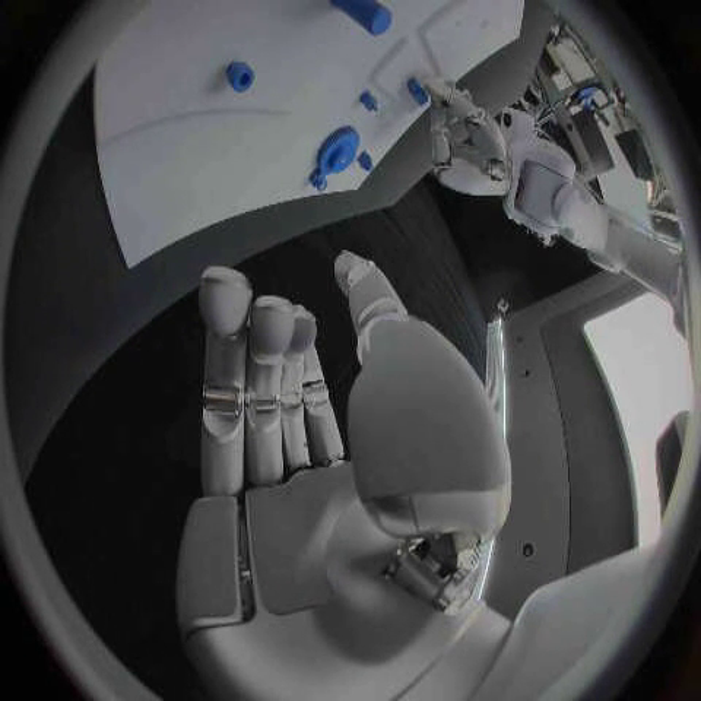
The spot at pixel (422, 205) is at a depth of 5.4 feet.
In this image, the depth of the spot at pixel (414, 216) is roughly 4.9 feet.
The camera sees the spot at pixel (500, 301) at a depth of 7.3 feet.
